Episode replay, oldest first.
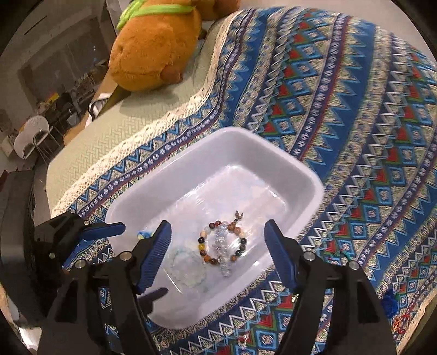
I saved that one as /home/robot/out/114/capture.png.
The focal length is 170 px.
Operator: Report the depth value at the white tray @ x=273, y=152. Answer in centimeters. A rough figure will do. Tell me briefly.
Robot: About 25 cm.
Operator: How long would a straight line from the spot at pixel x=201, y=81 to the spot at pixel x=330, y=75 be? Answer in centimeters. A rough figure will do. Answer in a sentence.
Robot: I get 32 cm.
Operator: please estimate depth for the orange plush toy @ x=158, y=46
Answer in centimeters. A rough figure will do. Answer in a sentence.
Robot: The depth is 25 cm.
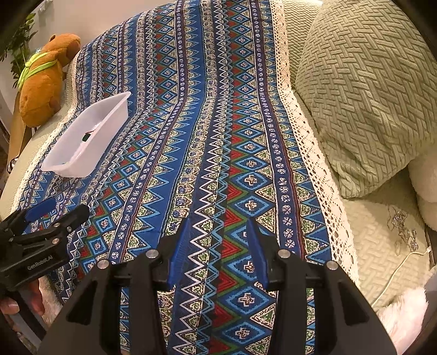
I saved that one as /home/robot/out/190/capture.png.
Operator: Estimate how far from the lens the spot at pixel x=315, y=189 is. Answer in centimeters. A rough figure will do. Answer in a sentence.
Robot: It's roughly 19 cm from the lens.
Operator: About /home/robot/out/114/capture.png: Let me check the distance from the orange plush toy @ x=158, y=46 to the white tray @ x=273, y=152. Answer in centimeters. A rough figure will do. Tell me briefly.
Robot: Roughly 31 cm in a straight line.
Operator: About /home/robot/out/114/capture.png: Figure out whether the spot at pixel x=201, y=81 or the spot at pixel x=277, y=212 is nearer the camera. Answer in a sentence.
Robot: The spot at pixel x=277, y=212 is in front.
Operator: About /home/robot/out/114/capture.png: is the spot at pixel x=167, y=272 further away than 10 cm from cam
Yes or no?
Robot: yes
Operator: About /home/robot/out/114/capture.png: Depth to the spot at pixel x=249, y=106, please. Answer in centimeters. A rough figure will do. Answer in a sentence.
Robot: The depth is 29 cm.
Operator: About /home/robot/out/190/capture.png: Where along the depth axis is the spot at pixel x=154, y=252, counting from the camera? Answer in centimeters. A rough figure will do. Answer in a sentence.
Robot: It's 8 cm away.
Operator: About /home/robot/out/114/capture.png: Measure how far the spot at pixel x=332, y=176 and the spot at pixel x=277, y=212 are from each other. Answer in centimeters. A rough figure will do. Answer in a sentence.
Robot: My estimate is 11 cm.
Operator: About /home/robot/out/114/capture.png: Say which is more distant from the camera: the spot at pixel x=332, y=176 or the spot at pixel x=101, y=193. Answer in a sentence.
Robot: My answer is the spot at pixel x=101, y=193.
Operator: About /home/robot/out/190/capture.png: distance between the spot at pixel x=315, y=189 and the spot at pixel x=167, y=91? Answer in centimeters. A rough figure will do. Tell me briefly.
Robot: Looks like 42 cm.
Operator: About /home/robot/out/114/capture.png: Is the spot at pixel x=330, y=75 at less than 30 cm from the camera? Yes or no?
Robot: yes
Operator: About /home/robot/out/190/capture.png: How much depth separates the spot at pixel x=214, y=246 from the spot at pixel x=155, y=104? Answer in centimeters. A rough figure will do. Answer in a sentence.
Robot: The spot at pixel x=155, y=104 is farther by 24 cm.
